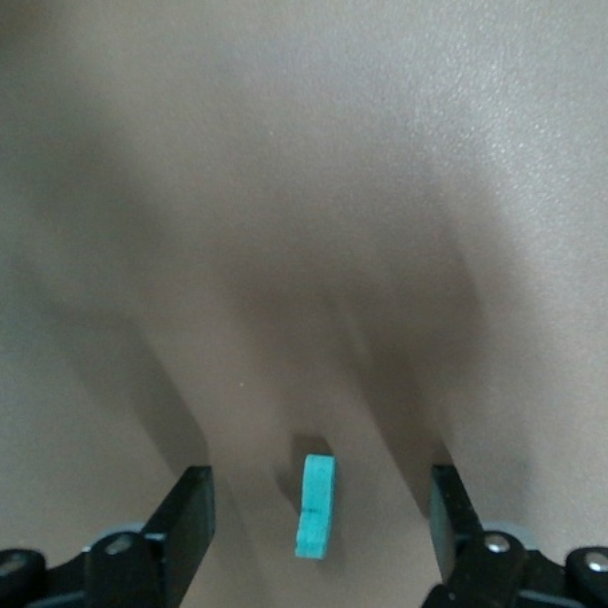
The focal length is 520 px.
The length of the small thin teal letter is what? 1.1 inches
